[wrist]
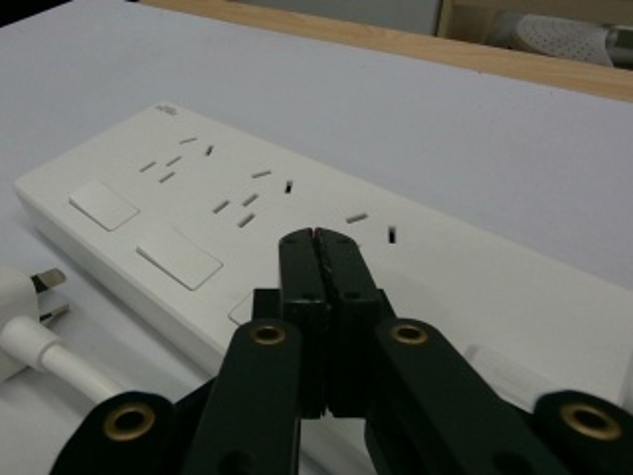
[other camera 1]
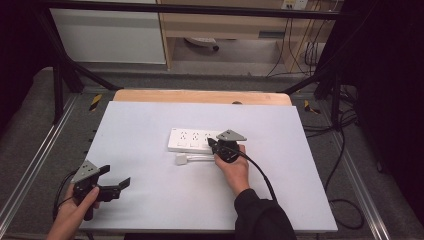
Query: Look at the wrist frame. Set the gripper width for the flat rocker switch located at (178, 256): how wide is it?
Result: Around 1.3 cm
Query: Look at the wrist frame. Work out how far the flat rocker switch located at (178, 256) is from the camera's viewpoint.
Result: Around 14.0 cm
